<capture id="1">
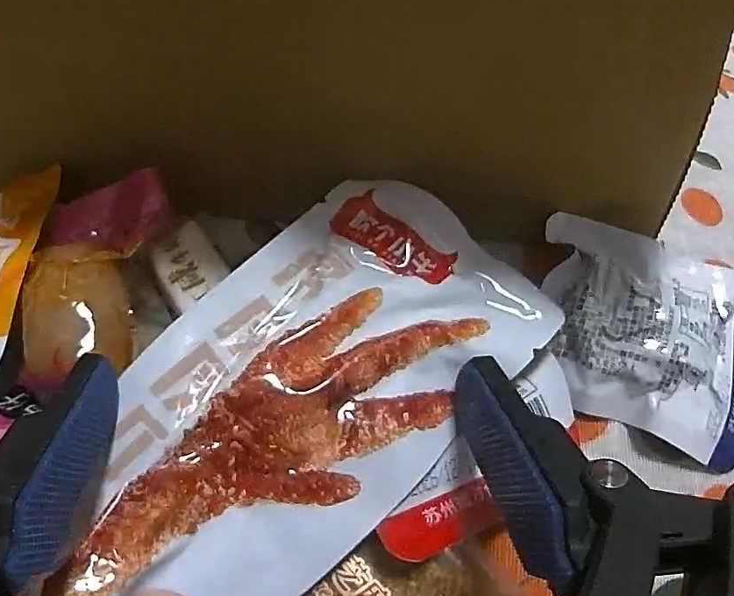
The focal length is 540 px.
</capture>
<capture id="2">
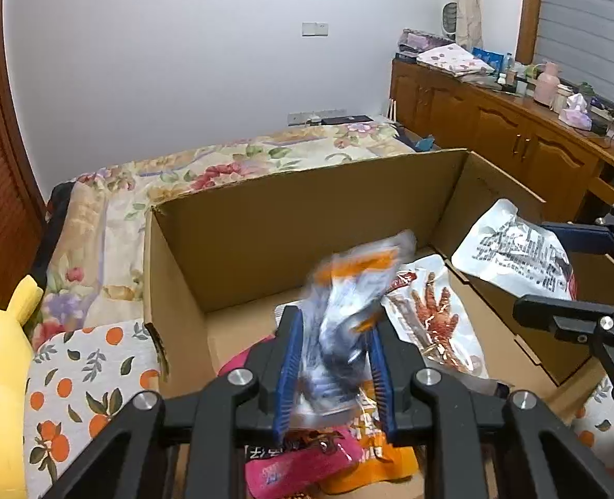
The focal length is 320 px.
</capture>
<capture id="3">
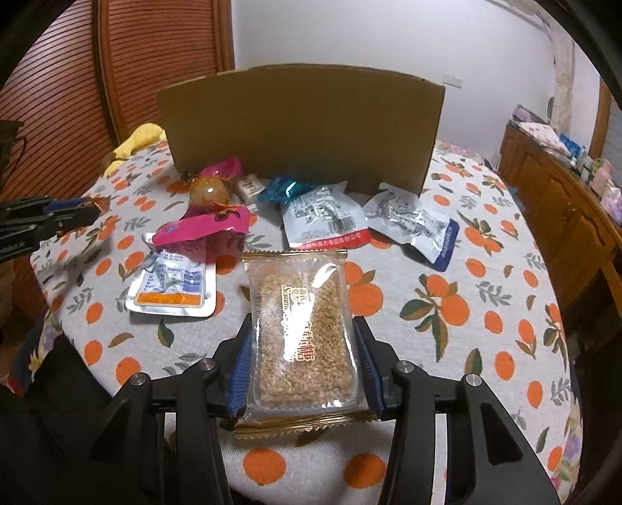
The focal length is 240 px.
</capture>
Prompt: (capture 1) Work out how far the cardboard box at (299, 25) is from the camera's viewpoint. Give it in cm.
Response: 12.4

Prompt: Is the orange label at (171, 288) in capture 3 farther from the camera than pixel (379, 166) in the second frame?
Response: no

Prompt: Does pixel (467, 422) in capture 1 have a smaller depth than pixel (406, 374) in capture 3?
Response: no

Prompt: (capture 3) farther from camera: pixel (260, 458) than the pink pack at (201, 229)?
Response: no

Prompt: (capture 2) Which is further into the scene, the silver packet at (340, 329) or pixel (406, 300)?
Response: pixel (406, 300)

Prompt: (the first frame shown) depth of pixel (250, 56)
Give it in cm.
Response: 13.4

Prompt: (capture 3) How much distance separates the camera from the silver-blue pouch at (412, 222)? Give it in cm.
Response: 17.5

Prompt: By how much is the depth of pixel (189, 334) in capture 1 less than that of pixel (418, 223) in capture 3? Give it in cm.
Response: 5.0

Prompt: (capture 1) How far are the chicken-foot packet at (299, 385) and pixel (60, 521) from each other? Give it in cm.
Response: 5.5

